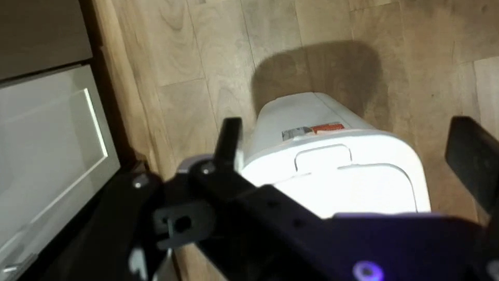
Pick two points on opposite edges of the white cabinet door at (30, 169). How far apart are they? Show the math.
Real size ≈ 34.0 cm
Endpoints: (30, 79), (30, 262)
Size in the image = 262 − 79 = 183 px
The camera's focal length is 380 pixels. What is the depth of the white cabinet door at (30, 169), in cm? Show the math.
Distance from the camera = focal length × real size ÷ size in the image = 380 × 34.0 ÷ 183 = 70.6 cm
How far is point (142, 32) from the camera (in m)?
1.126
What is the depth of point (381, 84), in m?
1.170
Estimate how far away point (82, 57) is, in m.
0.969
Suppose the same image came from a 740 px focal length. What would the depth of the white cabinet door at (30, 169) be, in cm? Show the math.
Distance from the camera = focal length × real size ÷ size in the image = 740 × 34.0 ÷ 183 = 137.5 cm
